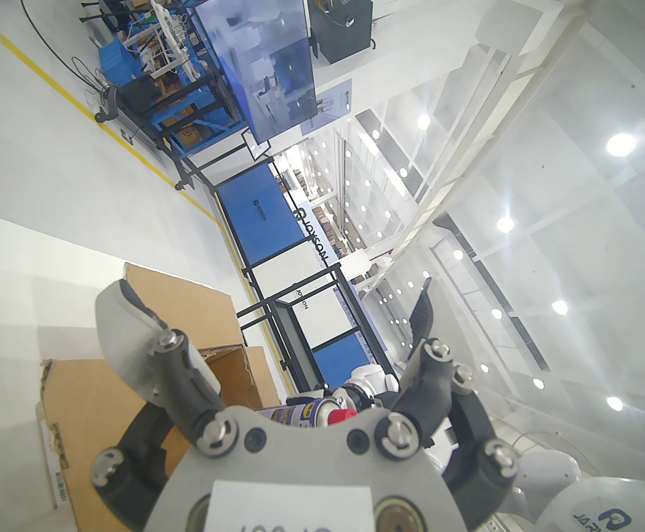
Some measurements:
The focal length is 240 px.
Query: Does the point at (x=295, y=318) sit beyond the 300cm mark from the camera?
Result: no
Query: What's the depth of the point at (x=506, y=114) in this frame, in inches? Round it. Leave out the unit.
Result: 167
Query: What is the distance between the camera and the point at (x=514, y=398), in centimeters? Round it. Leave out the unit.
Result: 520
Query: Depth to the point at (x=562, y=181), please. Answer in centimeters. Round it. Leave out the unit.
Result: 368
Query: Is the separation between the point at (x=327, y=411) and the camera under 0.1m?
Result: no
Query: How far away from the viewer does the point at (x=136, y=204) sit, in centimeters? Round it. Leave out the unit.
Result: 178
